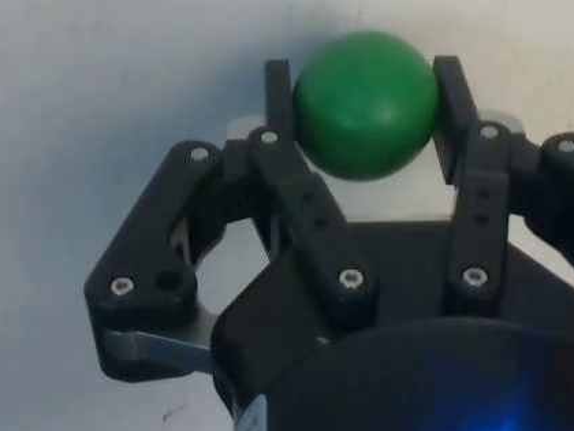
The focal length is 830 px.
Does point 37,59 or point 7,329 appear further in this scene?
point 7,329

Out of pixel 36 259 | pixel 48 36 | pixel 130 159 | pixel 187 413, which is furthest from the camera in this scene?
pixel 187 413

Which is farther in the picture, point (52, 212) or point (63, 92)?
point (52, 212)

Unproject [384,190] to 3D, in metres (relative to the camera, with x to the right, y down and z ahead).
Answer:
(0.036, -0.009, 0.311)

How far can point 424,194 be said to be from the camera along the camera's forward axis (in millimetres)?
314

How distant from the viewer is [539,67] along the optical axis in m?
0.28

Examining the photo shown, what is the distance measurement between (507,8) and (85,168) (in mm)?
155

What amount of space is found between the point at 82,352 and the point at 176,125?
0.13m

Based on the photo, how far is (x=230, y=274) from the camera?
1.104ft

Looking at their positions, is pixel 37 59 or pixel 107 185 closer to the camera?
pixel 37 59

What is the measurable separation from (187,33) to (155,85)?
0.02m

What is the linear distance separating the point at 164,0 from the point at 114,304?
0.14m

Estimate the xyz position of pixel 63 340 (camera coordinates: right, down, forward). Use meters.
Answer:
(-0.097, 0.054, 0.359)

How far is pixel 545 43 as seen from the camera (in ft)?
0.90

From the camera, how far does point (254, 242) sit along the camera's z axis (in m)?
0.33

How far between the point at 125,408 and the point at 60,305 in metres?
0.07

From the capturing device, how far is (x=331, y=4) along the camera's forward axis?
26.2cm

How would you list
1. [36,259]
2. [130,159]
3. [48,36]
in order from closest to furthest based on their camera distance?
[48,36] → [130,159] → [36,259]

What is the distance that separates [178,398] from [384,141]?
0.22 m

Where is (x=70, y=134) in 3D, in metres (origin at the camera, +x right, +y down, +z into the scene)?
(-0.076, -0.028, 0.290)

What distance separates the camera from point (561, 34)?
0.27 m

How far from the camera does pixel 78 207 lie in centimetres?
31.1

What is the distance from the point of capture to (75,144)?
29.3cm
